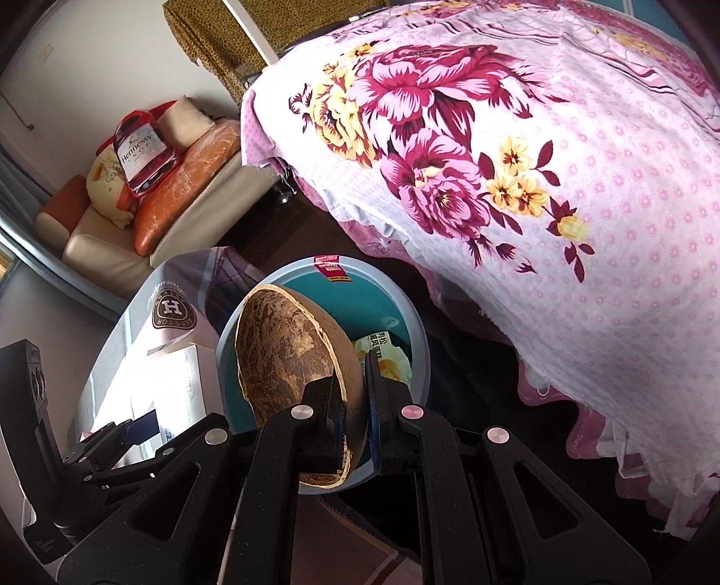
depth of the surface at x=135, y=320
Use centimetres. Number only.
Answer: 33.3
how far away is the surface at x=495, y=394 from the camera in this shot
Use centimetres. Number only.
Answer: 39.8
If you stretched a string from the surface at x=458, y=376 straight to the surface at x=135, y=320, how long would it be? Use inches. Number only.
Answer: 21.4
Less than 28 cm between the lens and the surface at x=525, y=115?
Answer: yes
